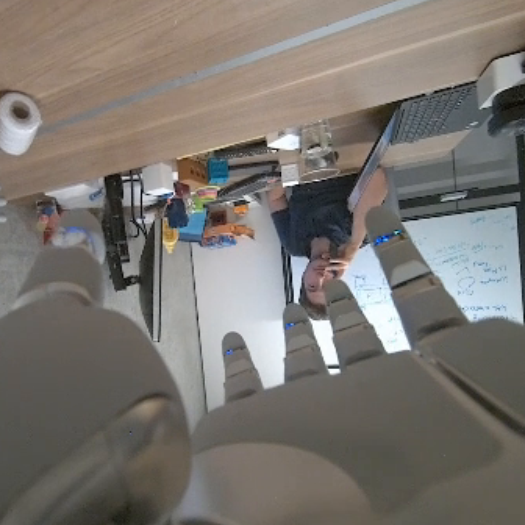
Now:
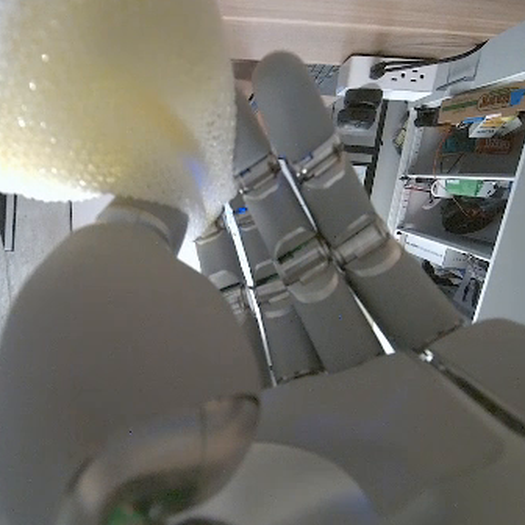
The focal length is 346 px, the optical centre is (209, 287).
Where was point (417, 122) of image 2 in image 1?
out of view
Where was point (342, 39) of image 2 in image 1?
[476, 46]
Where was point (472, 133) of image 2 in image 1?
out of view
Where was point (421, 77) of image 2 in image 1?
out of view
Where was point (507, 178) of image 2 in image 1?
out of view
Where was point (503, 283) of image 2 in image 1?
out of view
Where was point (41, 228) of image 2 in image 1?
[173, 330]
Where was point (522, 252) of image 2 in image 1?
out of view
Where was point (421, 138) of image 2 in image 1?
out of view
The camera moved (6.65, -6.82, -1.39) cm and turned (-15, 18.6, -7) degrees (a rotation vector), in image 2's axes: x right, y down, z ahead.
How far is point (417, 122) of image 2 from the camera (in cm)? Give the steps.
Same point in image 1: out of view, so can't triangulate
Estimated depth ≈ 199.7 cm
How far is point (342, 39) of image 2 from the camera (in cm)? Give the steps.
Same point in image 1: (476, 46)
Lens distortion: small, but non-square pixels can throw off triangulation
Estimated depth ≈ 51.6 cm
